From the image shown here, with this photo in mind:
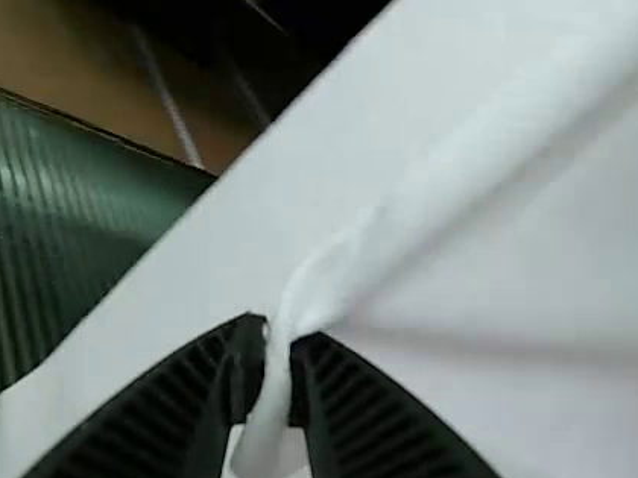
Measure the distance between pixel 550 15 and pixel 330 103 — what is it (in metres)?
0.166

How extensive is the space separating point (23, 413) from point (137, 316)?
0.561 ft

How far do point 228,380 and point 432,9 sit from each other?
16.48 inches

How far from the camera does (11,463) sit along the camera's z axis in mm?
636

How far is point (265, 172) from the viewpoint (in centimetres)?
54.1

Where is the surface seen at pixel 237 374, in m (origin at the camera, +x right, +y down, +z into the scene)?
(-0.014, 0.023, 0.119)

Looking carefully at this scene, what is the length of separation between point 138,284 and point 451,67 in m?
0.321

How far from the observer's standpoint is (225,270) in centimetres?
53.5

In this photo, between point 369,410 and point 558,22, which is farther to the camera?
point 558,22

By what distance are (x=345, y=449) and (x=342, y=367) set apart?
2.0 centimetres

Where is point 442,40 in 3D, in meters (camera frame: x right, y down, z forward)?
(0.084, -0.135, 0.467)

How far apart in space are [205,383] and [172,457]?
1.9 cm

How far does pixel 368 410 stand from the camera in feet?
0.343

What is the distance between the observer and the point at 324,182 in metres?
0.498

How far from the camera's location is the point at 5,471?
640 mm

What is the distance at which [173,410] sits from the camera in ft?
0.334

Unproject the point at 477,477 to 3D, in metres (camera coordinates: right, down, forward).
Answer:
(0.021, 0.031, 0.090)

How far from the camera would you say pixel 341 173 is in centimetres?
49.1

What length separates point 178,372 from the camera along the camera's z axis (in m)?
0.113
